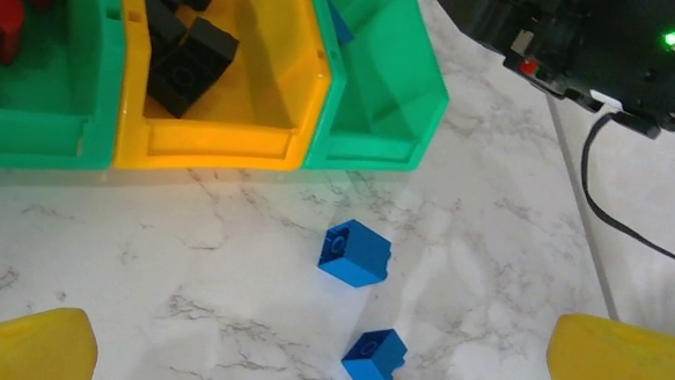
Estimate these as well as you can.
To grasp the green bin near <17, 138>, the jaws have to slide left.
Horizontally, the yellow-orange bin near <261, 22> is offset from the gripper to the left.
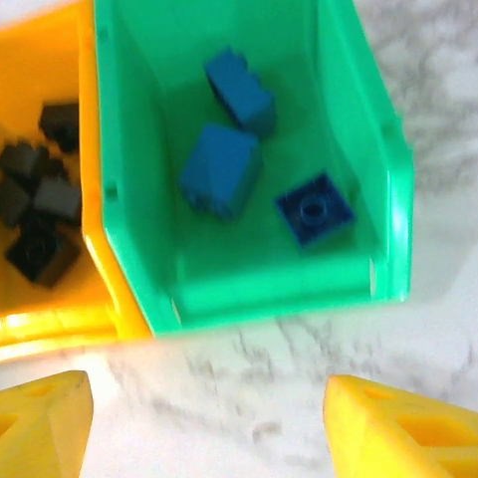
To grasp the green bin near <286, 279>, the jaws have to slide right.
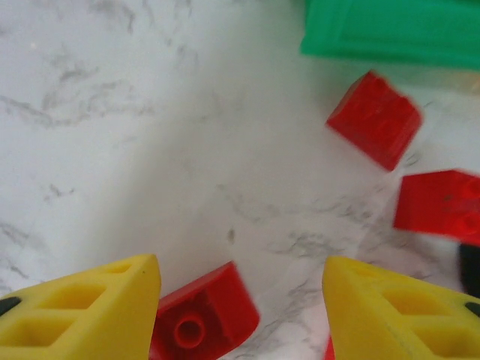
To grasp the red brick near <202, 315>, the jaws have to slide left.
